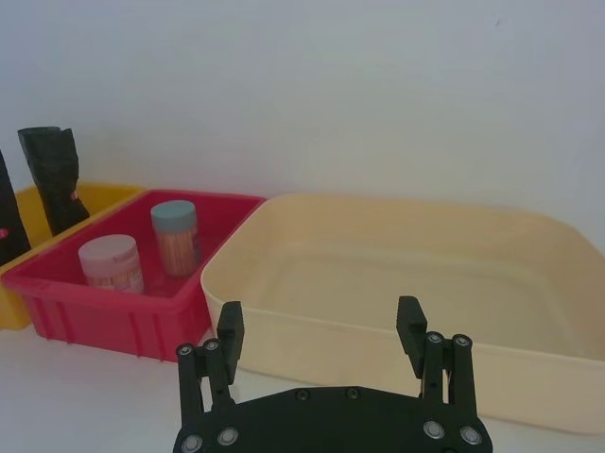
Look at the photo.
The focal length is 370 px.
> the depth at the cream bin @ (378, 213) in m? A rough figure will do. Reply in plain English.
0.48 metres or so.
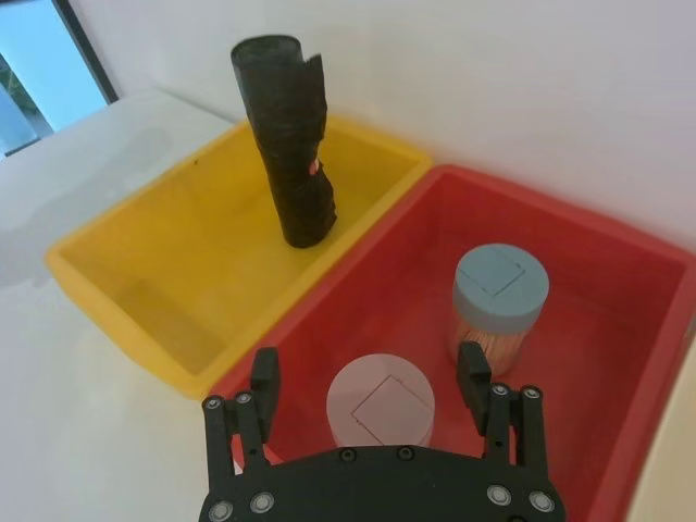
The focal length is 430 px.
> the depth at the spot at pixel (137, 74) in m? A rough figure will do. Reply in plain English.
0.67 metres or so.
